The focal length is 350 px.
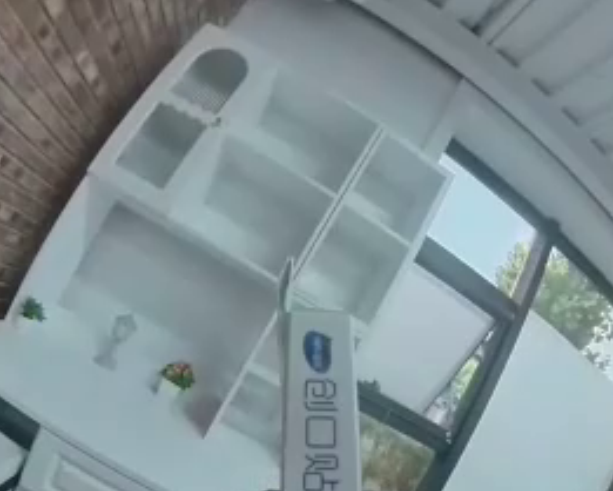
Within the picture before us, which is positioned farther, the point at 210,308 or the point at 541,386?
the point at 541,386

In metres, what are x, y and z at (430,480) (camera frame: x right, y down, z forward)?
(0.696, 1.266, 1.605)

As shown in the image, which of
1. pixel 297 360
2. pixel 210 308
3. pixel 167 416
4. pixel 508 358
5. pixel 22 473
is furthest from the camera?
pixel 508 358

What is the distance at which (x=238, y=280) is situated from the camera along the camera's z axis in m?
1.435

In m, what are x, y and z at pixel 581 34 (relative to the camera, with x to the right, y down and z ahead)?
(1.410, -1.179, 1.517)

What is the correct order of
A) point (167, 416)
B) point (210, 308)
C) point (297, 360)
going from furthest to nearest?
point (210, 308), point (167, 416), point (297, 360)

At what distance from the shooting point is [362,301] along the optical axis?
132.3cm

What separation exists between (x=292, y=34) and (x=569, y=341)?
96.74 inches

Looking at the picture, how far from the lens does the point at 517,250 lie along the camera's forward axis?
1.980m

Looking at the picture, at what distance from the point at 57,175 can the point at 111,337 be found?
64.8 centimetres

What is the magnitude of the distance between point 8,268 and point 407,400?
6.143ft

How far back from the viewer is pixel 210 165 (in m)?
1.280

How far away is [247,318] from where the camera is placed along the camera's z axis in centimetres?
140.4

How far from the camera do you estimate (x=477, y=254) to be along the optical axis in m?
1.918

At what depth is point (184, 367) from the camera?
1267 millimetres

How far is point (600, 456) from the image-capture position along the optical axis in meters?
1.802

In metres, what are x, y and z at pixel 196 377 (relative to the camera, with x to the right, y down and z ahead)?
(-0.447, 0.516, 1.314)

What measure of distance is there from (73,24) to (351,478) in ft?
3.966

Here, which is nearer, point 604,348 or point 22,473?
point 22,473

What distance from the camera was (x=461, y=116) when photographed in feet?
6.095

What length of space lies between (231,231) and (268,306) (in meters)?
0.339

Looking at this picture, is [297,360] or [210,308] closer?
[297,360]

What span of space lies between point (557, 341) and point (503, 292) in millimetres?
567
